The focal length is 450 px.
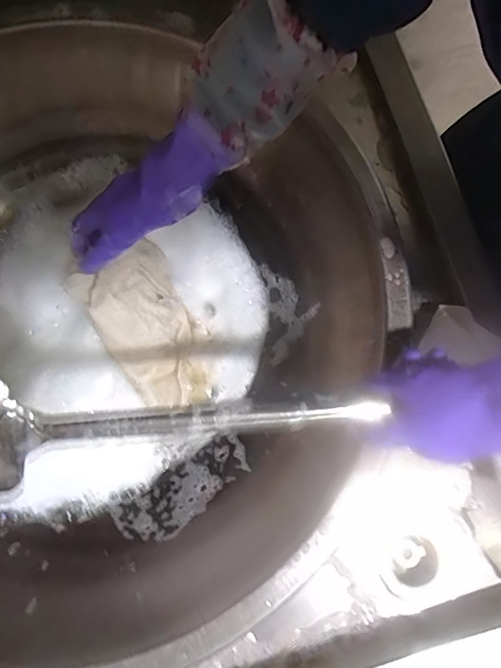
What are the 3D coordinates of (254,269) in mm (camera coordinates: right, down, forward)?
(6, -98, 684)

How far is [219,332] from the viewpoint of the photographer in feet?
2.22

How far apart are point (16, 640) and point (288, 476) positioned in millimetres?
334

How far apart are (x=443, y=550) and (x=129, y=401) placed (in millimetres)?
441

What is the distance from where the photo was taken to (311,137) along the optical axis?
60.6 cm

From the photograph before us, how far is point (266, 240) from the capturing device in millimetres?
676

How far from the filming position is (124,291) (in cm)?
59.5

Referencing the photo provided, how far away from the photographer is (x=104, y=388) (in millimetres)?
645

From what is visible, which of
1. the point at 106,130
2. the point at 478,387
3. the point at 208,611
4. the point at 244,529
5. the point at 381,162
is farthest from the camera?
the point at 106,130

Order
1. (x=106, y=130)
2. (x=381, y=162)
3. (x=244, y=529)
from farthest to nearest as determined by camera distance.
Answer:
(x=106, y=130) → (x=381, y=162) → (x=244, y=529)

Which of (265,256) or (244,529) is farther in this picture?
(265,256)

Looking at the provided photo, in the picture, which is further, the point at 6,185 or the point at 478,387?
the point at 6,185

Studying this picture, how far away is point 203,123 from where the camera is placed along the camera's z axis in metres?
0.43

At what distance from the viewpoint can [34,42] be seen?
596mm

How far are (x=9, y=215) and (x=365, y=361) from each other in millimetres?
581

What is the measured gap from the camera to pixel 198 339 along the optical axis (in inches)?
26.99

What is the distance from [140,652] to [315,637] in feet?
0.60

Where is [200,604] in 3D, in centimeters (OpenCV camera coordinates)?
(-5.1, 27.9, 46.9)

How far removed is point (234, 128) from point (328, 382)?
12.36 inches

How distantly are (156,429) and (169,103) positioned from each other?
51.1 cm

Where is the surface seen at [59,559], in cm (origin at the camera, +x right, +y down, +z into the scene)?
(-24.0, 28.4, 57.2)

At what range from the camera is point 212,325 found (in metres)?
0.68
